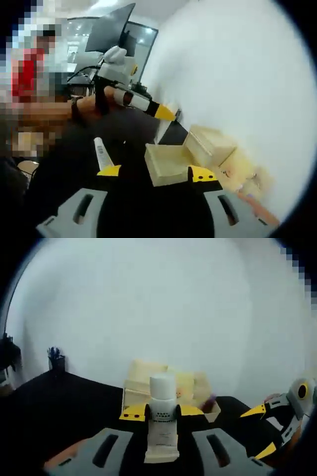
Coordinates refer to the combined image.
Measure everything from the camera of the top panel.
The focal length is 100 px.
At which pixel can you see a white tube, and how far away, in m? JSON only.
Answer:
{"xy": [102, 152], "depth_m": 0.266}

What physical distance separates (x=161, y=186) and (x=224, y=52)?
2.322 ft

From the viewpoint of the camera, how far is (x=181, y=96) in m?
0.803

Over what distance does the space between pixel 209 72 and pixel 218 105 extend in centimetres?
22.7

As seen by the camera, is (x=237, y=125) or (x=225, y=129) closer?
(x=237, y=125)

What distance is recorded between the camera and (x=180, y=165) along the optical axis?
0.901 feet

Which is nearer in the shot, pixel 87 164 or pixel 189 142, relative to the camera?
pixel 87 164

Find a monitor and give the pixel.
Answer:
(111, 26)

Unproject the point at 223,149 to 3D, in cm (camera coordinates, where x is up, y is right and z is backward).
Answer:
(-9.2, 19.7, -26.0)

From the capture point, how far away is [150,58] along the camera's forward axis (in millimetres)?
1969

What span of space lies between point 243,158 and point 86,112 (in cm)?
45.7

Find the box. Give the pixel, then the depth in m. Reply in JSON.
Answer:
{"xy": [210, 141], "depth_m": 0.268}

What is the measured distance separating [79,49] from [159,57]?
2.107 metres

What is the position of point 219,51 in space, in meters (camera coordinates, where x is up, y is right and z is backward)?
(0.410, 0.379, -0.463)

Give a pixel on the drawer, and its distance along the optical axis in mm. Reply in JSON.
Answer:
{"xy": [168, 163], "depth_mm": 268}

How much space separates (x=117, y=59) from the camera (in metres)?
0.150

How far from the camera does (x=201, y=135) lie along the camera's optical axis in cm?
30.5

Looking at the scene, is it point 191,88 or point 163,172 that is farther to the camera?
point 191,88

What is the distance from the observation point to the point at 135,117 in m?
0.616

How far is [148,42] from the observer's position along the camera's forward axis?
79.41 inches

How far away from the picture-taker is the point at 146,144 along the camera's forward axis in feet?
1.055
